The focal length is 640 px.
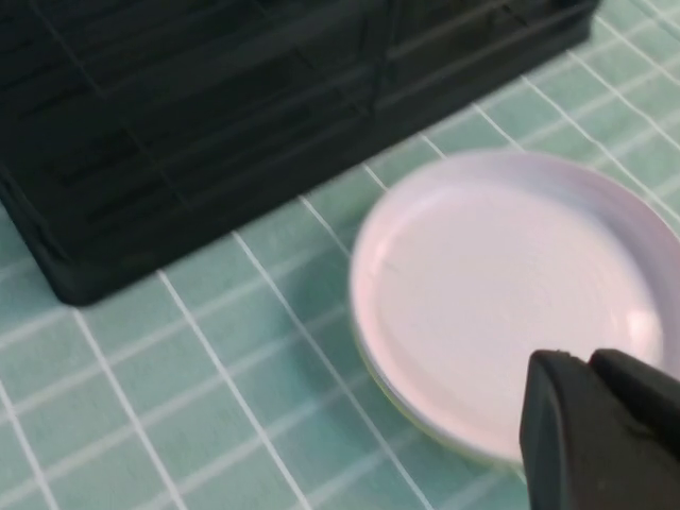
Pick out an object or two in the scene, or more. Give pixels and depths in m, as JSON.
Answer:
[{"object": "plate", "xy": [499, 287], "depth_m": 0.369}]

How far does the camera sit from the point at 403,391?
31.6 cm

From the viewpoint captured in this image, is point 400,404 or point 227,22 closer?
point 400,404

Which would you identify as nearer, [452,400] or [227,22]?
[452,400]

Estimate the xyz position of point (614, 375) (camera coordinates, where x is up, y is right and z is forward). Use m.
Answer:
(-0.018, 0.046, 0.105)

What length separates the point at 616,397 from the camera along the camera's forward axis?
0.098 m

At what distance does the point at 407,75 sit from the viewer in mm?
422

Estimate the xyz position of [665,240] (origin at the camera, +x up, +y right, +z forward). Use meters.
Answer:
(0.013, 0.190, 0.371)

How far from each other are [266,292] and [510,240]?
0.486ft

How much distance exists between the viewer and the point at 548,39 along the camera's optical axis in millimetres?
464

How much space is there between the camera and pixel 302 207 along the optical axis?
39.8 centimetres

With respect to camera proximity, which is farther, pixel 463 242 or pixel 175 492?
pixel 463 242

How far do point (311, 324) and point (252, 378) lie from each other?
0.146 ft

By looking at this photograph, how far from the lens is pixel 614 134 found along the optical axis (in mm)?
435

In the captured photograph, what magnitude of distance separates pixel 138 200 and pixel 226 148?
0.061 meters

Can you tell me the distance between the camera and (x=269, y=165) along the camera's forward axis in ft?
1.248

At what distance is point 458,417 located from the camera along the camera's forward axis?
322 millimetres

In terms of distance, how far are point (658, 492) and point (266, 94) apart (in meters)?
0.350
